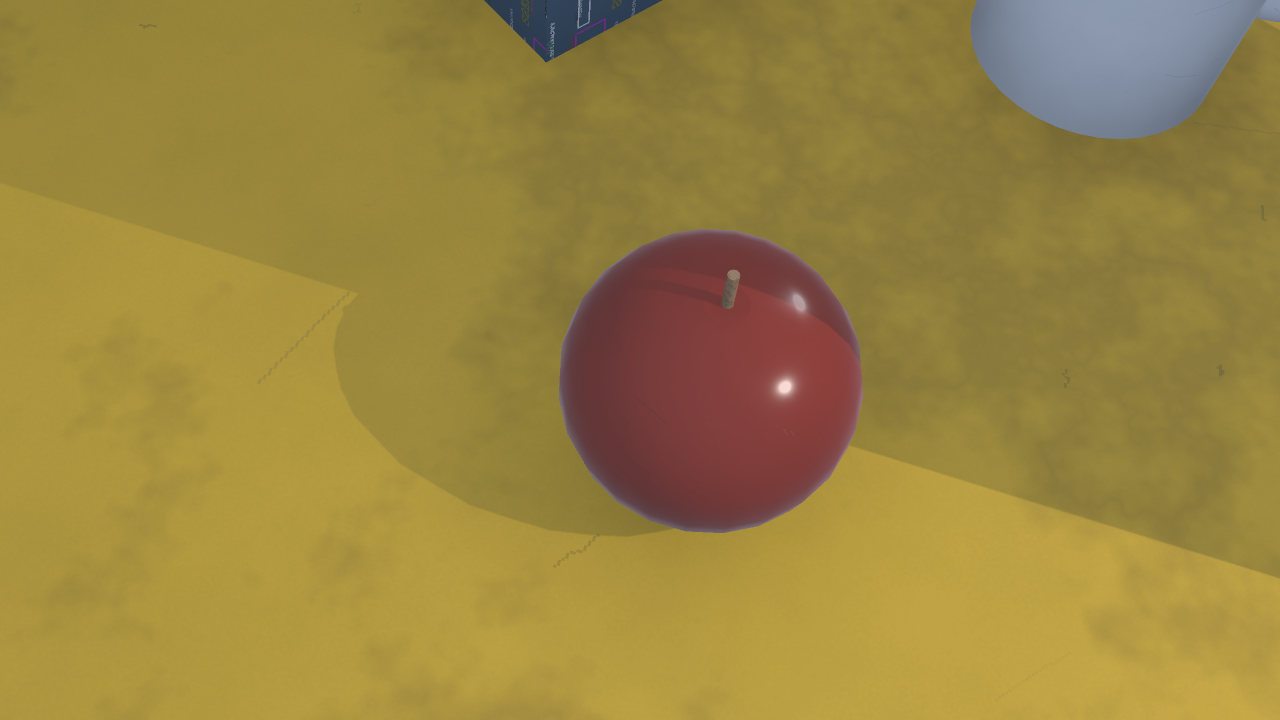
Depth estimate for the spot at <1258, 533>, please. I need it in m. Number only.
0.318
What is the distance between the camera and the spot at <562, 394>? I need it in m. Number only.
0.286
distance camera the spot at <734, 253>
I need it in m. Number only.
0.277
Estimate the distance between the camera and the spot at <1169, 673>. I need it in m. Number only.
0.299
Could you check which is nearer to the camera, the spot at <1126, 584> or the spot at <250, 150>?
spot at <1126, 584>
